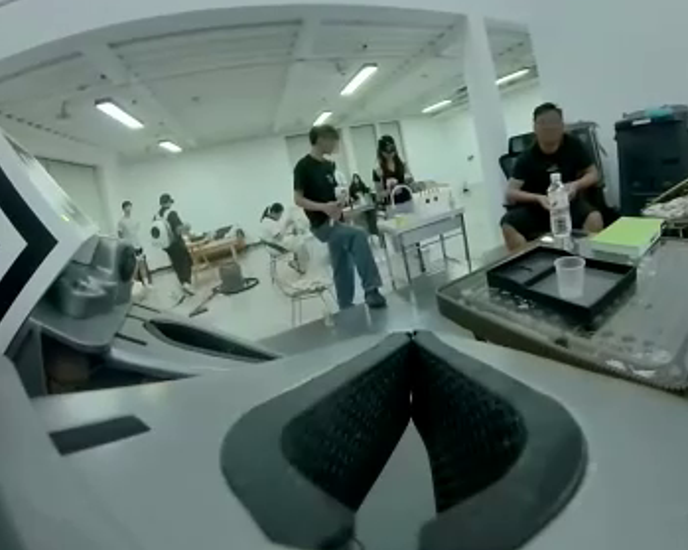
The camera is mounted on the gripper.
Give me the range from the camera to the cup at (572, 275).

52.1 cm, roughly.

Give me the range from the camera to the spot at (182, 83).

308.3 cm, roughly.

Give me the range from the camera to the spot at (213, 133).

490.9 cm, roughly.

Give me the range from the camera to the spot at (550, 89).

227.0 cm, roughly.

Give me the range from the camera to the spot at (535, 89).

427.5 cm, roughly.

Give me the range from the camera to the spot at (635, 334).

38.6 cm, roughly.

